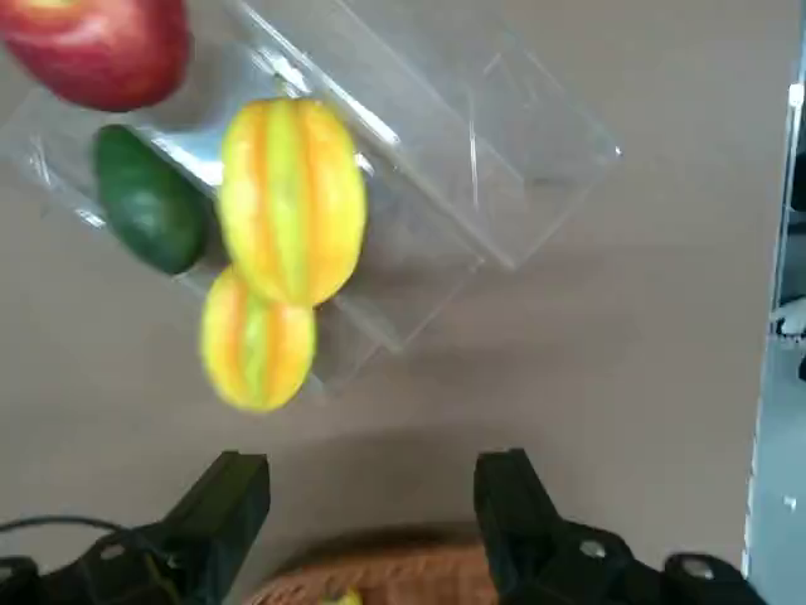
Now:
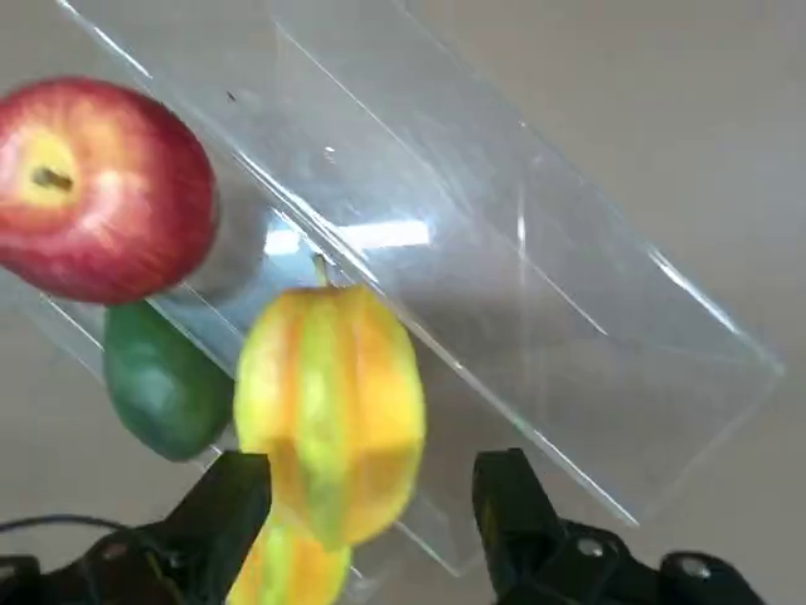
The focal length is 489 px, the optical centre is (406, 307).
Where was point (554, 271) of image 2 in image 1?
[483, 128]
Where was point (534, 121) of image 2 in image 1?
out of view
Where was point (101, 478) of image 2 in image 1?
[95, 318]
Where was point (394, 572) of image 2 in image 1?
[353, 390]
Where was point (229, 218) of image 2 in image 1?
[196, 79]
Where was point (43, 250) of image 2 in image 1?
[54, 44]
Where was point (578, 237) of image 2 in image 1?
[503, 98]
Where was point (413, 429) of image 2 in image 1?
[357, 209]
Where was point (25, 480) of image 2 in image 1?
[27, 322]
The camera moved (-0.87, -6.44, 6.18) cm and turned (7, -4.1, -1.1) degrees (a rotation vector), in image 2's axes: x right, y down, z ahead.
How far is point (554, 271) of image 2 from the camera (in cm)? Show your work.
Same point in image 1: (483, 128)
Lens distortion: small
Without the rotation = (483, 128) rotated by (-7, 4.1, 1.1) degrees = (519, 193)
Parallax in y = 193 - 271 = -78 px
Pixels from centre = 193 - 307 = -114 px
Depth = (focal length * move down - pixels from centre * move ahead) / parallax = (489 * (-6.44) - (-114) * 6.18) / (-78) = (-3149.16 - (-704.52)) / (-78) = -2444.64 / (-78) = 31.3 cm
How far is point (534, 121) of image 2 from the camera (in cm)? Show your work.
Same point in image 1: out of view, so can't triangulate
Estimated depth ≈ 30.2 cm
